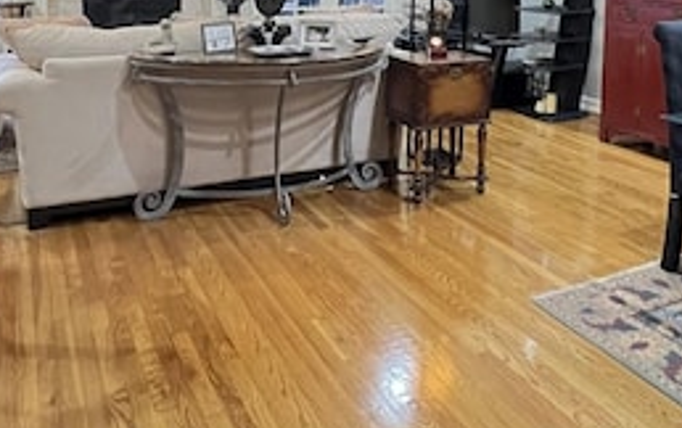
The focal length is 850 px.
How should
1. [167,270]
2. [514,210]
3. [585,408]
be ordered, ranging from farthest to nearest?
[514,210] > [167,270] > [585,408]

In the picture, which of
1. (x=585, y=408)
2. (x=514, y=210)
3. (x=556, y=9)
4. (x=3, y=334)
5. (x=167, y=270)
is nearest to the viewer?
(x=585, y=408)

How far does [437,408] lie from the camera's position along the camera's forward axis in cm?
236

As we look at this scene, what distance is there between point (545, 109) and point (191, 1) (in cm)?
327

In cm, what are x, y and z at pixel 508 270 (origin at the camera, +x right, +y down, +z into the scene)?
(65, 21, 331)

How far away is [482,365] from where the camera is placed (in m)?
2.58

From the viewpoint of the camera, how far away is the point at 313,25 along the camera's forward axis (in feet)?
13.5

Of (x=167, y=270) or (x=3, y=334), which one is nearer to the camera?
(x=3, y=334)

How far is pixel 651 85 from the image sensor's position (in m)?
5.08

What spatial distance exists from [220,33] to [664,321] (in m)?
2.19

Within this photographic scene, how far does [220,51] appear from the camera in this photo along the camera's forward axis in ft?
12.4

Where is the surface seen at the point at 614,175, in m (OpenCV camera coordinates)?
(1.52, -0.22, 4.67)

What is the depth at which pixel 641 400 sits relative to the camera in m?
2.39

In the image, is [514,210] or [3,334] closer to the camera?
[3,334]

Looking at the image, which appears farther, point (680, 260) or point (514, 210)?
point (514, 210)

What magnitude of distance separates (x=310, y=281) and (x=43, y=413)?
113 centimetres

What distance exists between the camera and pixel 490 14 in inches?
263

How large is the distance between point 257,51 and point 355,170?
912 mm

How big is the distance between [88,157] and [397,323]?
1.67 metres

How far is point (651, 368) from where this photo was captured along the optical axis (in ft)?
8.35

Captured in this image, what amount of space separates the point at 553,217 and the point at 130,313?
6.47 ft

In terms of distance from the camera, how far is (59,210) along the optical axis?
3.84 meters

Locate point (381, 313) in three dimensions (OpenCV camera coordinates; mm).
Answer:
(144, 325, 2943)
